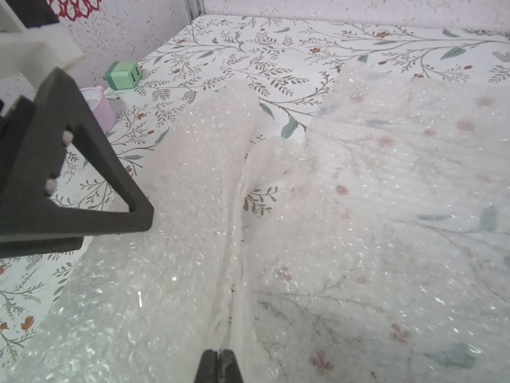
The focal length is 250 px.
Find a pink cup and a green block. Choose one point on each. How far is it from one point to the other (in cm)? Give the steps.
Pink cup: at (97, 101), depth ~ 37.4 cm
Green block: at (122, 76), depth ~ 41.5 cm
Gap across the image ~ 6.0 cm
Depth gap = 41.5 - 37.4 = 4.1 cm
Distance = sqrt(gap across the image**2 + depth gap**2) = sqrt(6.0**2 + 4.1**2) = 7.3 cm
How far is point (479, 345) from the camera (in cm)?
15.7
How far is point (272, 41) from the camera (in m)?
0.42
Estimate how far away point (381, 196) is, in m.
0.23
